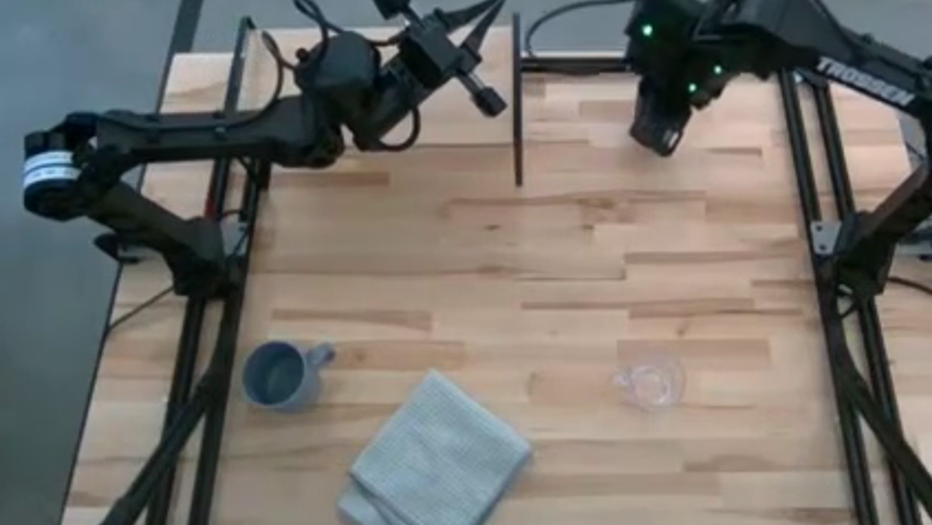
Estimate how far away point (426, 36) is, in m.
0.671
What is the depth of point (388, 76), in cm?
72.2
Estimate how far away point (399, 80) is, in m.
0.720
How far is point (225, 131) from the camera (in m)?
0.699
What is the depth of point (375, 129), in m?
0.724
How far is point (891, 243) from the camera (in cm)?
86.0
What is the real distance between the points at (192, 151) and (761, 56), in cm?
55.6
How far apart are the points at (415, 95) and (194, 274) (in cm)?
41.9
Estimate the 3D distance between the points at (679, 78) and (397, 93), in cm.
31.2
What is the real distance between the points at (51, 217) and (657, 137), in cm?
62.9
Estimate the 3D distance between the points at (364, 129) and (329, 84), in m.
0.089
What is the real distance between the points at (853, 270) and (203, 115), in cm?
80.2
